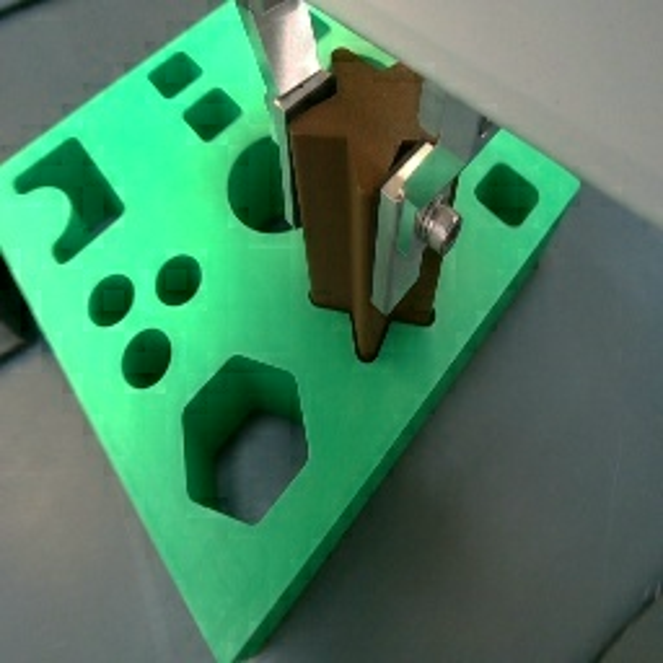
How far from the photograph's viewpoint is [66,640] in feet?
0.588

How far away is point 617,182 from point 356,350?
0.366 ft

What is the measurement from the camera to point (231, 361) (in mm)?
174

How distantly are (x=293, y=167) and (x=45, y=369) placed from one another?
0.185 m

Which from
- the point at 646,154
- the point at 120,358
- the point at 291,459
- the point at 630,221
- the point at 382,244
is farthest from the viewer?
the point at 630,221

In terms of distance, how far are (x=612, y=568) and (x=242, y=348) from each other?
18.5 centimetres

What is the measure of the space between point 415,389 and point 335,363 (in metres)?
0.034

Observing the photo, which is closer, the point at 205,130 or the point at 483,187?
the point at 483,187

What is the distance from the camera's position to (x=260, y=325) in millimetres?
178

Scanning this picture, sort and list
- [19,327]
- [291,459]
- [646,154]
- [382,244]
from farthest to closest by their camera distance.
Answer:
[19,327]
[291,459]
[382,244]
[646,154]

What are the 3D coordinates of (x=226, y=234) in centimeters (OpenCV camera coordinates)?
(-4.8, -3.6, 19.8)

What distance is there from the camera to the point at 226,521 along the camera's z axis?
0.489 feet

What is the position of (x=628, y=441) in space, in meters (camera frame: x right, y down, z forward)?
(0.156, 0.043, 0.205)

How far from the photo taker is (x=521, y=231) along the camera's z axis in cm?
19.5

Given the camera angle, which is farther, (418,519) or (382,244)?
(418,519)

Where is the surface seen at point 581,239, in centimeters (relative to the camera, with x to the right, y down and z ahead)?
(16.2, -4.3, 25.2)

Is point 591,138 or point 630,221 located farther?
point 630,221

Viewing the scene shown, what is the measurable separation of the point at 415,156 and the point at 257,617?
0.123 metres

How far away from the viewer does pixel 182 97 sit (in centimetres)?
23.6

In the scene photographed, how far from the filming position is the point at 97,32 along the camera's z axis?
1.137 ft

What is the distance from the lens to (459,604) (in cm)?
18.0

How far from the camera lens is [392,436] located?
15.7cm

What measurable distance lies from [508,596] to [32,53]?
0.452 m
